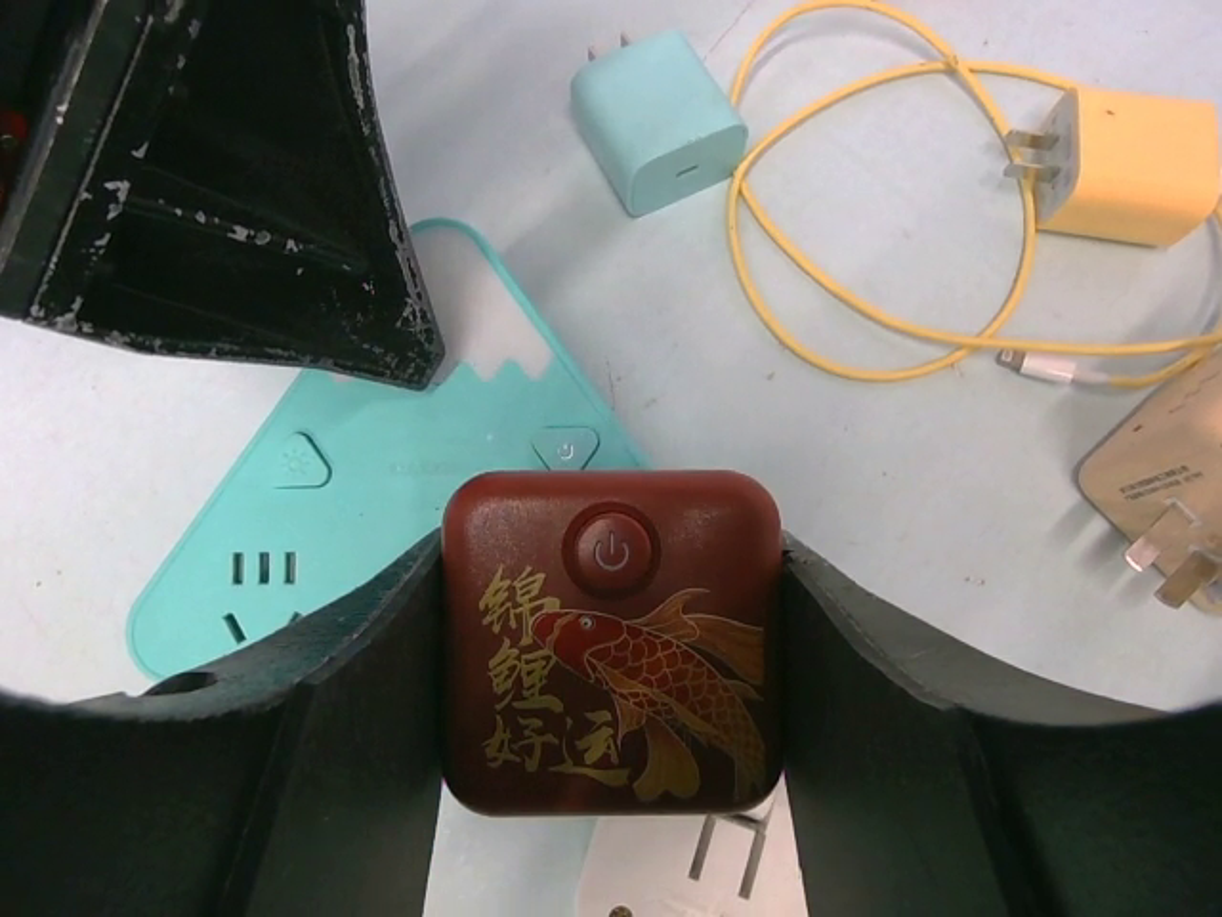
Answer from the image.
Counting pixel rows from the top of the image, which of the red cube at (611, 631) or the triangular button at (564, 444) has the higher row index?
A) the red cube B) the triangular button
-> A) the red cube
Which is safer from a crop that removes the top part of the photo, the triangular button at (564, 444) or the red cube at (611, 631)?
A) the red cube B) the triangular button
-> A) the red cube
